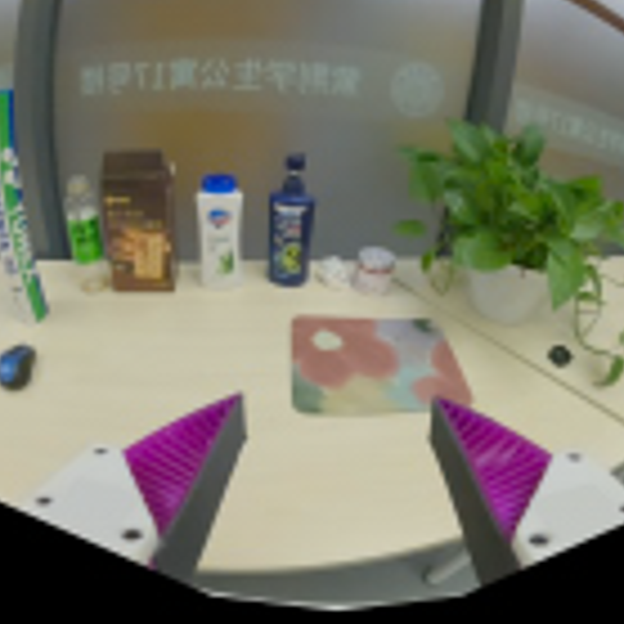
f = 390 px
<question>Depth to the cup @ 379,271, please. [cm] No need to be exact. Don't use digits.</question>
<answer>Seventy centimetres.</answer>
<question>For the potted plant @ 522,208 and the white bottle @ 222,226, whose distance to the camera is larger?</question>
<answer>The white bottle.</answer>
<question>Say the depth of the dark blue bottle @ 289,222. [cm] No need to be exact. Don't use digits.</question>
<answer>Sixty-five centimetres.</answer>
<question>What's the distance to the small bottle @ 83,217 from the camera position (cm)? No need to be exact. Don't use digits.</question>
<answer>Fifty-seven centimetres.</answer>
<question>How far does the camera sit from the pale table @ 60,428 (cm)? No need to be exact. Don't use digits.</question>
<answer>Forty-one centimetres.</answer>
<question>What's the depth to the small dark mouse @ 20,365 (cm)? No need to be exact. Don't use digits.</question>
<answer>Forty-four centimetres.</answer>
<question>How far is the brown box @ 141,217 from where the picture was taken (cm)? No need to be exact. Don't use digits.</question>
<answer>Fifty-nine centimetres.</answer>
